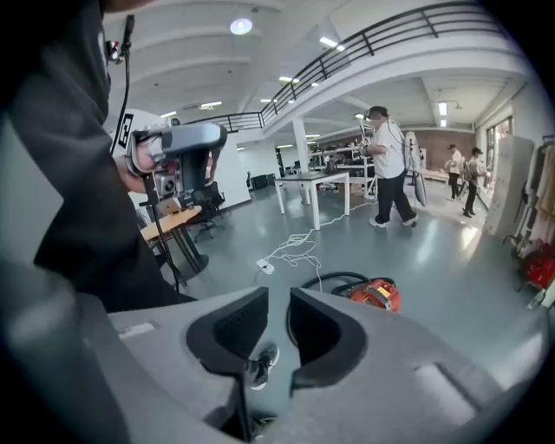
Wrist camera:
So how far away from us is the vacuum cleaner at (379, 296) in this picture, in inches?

Approximately 17.3 in.

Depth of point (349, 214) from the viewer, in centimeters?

217.8 cm.

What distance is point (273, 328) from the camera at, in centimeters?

Estimated at 79.9 cm.

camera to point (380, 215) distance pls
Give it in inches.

Estimated at 64.2 in.

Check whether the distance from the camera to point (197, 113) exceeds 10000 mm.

No.

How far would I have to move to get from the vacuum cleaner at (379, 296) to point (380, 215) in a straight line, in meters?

Around 1.641 m.

